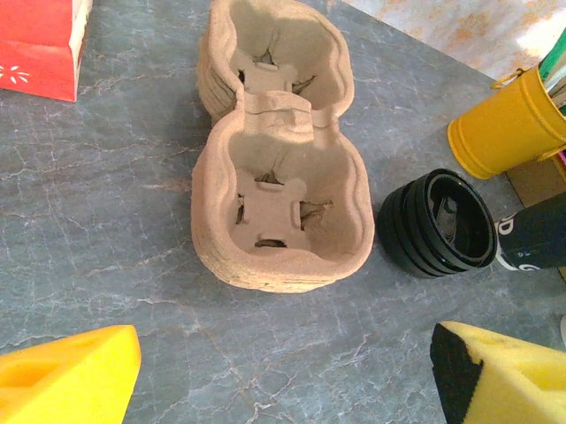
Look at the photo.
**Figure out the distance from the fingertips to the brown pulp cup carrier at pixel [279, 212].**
around 15.2 centimetres

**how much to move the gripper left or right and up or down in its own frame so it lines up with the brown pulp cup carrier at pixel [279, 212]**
left: 0.3 centimetres and down: 3.3 centimetres

